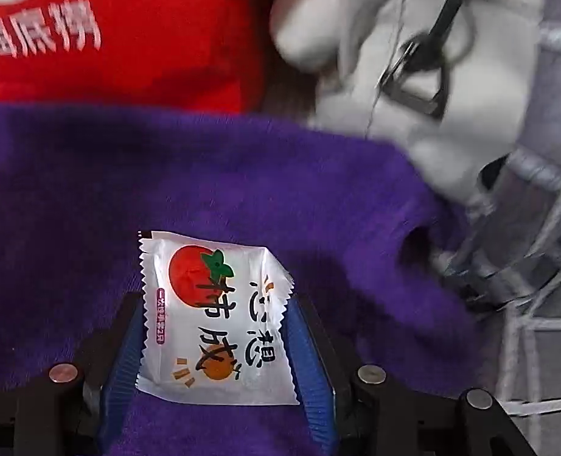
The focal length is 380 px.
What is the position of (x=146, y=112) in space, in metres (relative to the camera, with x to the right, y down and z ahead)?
(-0.072, -0.063, 0.189)

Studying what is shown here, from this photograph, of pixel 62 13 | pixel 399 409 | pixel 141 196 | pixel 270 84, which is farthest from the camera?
pixel 270 84

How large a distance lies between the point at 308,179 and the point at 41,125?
0.563 feet

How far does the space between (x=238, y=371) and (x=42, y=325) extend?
11.4 cm

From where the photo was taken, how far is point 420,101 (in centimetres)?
15.7

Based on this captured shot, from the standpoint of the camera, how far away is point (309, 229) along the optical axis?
179 millimetres

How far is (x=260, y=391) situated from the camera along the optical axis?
12.2 cm

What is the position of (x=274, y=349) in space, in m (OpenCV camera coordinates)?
(-0.001, 0.043, 0.129)

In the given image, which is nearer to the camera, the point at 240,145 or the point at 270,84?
the point at 240,145

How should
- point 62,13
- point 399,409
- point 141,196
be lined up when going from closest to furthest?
point 399,409
point 62,13
point 141,196

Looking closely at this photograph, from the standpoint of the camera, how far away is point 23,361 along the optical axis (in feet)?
0.49

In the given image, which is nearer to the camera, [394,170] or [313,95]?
[394,170]

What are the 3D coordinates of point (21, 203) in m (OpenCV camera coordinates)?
(-0.162, -0.014, 0.195)

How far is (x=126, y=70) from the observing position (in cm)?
17.2

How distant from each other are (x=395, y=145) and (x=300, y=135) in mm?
48

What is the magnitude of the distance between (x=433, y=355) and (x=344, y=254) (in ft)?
0.20

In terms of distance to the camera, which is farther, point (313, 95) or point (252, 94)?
point (313, 95)

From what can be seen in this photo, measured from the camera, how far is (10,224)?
0.615ft

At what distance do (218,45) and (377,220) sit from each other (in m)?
0.11

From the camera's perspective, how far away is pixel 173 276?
0.13m

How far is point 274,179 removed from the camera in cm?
18.8

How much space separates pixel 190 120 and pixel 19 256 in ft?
0.42

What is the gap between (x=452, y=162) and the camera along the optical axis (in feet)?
0.56
